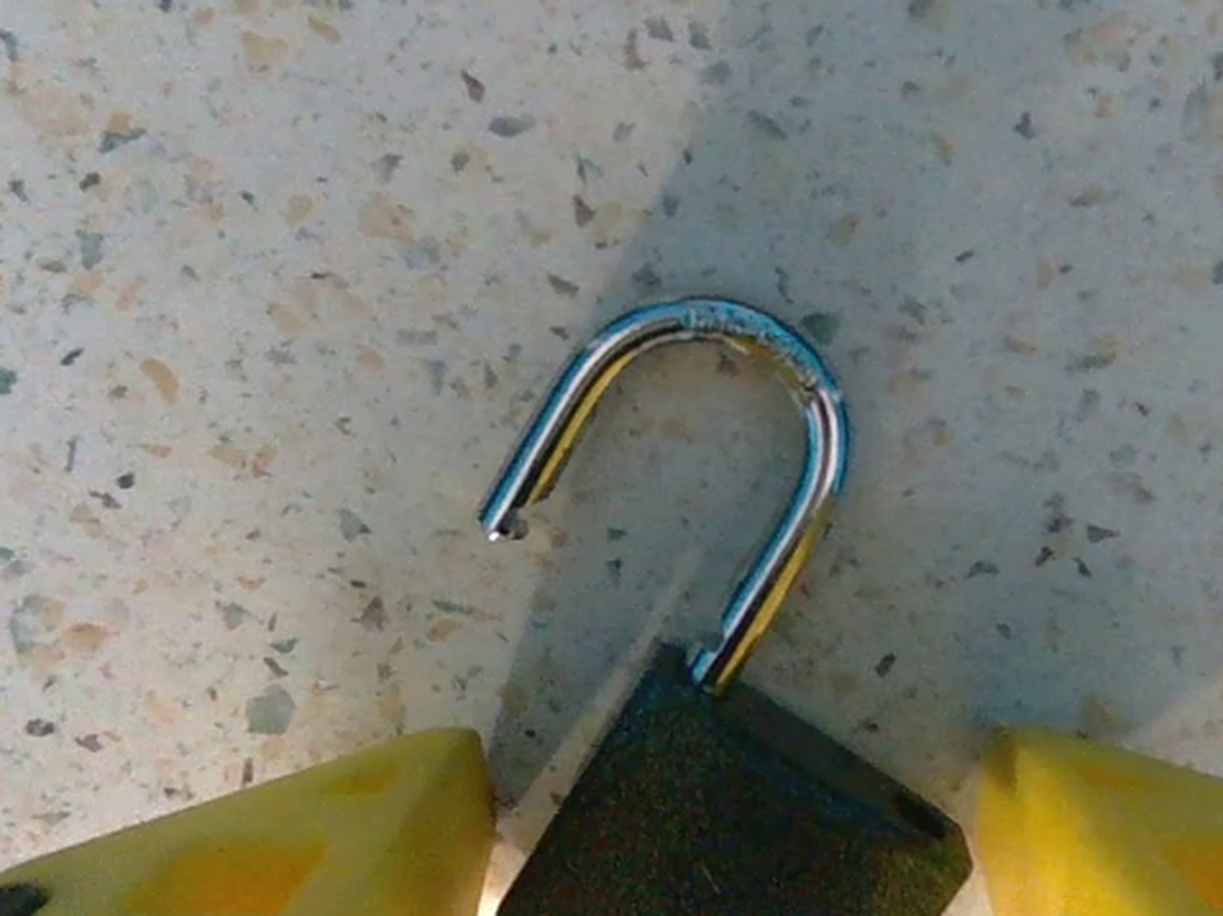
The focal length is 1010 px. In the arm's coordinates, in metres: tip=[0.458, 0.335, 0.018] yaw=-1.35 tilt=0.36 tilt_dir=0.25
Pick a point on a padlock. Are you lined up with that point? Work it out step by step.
Padlock: pixel (727, 863)
Spot straight below the gripper: (732, 778)
Offset right in the picture ≈ -0.001 m
Offset up in the picture ≈ -0.003 m
Picture right, in the arm's axes = (cos(yaw), sin(yaw)) = (cos(-1.35), sin(-1.35)) = (0.219, -0.976)
Picture up, in the arm's axes = (-sin(yaw), cos(yaw)) = (0.976, 0.219)
Move = offset right · picture right + offset up · picture up = -0.001 · (0.219, -0.976) + (-0.003) · (0.976, 0.219) = (-0.003, 0.000) m
Goal = tip + move = (0.458, 0.335) + (-0.003, 0.000) = (0.455, 0.335) m
Distance to move = √((-0.003)² + 0.000²) = 0.003 m
Lined up (within 0.02 m)? 0.003 < 0.02, so yes
